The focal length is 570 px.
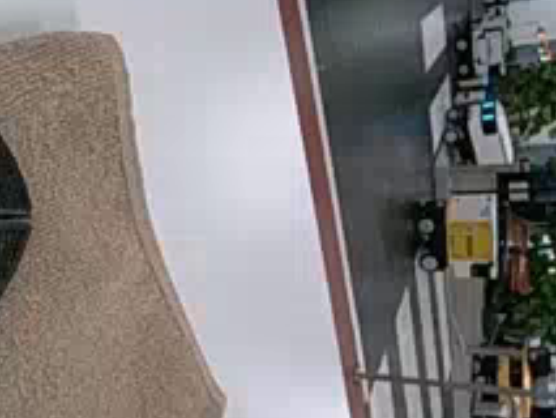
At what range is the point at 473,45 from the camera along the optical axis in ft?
25.382

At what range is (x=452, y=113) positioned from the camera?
284.62 inches

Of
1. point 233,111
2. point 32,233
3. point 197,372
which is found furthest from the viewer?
point 233,111

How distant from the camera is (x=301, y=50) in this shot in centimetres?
274.7

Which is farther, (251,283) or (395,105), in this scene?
(395,105)

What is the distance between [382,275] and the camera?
13.619ft

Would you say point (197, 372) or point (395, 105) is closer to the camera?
point (197, 372)

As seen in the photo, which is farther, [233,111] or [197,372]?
[233,111]

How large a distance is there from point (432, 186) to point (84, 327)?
6116mm

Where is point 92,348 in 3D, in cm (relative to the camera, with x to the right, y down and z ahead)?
(-7.8, 5.9, 22.9)

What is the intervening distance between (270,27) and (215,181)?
144mm

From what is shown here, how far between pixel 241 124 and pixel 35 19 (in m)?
0.175

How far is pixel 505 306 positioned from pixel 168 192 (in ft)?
24.934

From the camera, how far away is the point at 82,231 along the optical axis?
225 millimetres

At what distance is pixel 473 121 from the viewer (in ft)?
22.885

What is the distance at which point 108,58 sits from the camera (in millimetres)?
233

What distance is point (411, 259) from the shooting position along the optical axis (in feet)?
16.523

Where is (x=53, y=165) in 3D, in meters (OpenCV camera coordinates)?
(-0.087, -0.017, 0.211)

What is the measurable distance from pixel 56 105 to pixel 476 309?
7555mm

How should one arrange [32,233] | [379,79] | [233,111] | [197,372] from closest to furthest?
[32,233], [197,372], [233,111], [379,79]

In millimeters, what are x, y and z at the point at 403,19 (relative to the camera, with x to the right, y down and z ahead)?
(1056, -1626, 5007)

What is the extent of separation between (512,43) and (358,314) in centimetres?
550.3

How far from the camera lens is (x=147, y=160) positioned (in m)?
0.287
